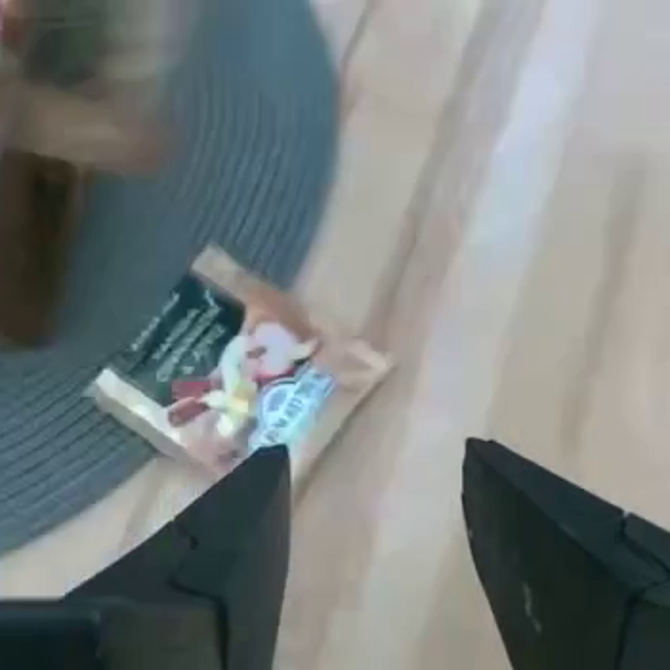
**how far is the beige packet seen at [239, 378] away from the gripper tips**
11.6 cm

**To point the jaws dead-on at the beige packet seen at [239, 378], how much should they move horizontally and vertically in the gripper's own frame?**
left: 3.7 cm, down: 2.9 cm

